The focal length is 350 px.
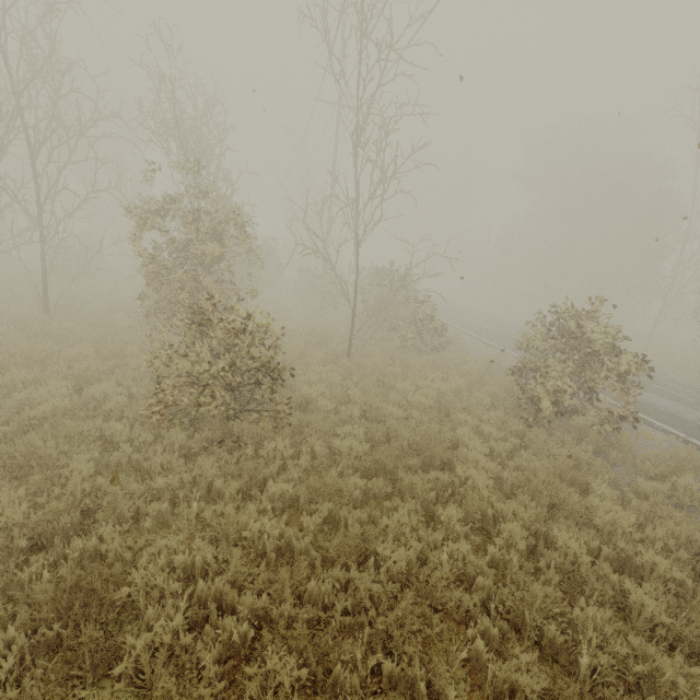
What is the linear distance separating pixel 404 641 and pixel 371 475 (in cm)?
297

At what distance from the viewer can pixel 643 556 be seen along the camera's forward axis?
489cm

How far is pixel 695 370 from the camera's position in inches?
714

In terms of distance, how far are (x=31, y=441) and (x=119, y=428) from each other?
48.0 inches

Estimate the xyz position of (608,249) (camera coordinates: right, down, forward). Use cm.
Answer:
(1990, -770, 2692)

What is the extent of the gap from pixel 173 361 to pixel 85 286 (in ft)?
46.3

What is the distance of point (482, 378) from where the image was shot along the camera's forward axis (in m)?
11.4

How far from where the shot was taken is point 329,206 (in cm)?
2223

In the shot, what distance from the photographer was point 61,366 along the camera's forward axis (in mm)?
8422

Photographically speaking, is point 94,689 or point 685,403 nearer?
point 94,689

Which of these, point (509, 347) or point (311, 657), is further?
point (509, 347)

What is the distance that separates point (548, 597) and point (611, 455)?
511 cm

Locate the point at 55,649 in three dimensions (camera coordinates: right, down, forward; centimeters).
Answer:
(-277, 281, 329)

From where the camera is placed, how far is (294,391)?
29.5 feet

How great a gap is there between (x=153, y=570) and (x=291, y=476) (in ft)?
8.41

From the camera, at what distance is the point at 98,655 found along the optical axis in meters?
3.07

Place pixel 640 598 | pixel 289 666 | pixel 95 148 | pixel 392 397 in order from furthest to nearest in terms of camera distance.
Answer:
pixel 95 148 > pixel 392 397 > pixel 640 598 > pixel 289 666

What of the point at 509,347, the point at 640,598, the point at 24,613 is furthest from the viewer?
the point at 509,347

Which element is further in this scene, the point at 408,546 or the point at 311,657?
the point at 408,546

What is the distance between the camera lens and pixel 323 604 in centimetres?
392

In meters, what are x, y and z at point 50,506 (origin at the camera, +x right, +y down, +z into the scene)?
(-3.54, 1.86, 4.14)

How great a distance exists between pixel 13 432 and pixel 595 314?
1240cm

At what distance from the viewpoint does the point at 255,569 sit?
12.5 feet
